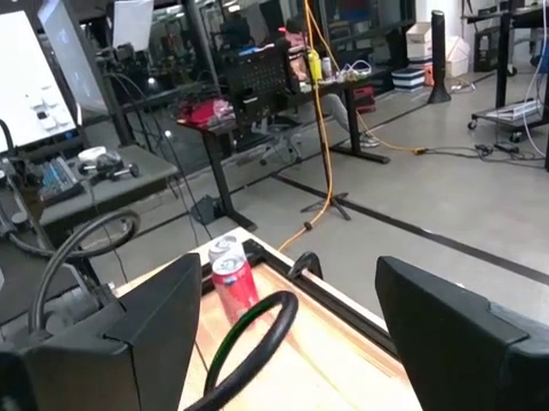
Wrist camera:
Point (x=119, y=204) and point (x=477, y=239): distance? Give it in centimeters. 192.8 centimeters
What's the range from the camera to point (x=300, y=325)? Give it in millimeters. 628 millimeters
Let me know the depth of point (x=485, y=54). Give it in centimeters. 518.1 centimeters
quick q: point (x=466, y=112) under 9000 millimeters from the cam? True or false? True
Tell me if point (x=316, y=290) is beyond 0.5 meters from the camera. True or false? True
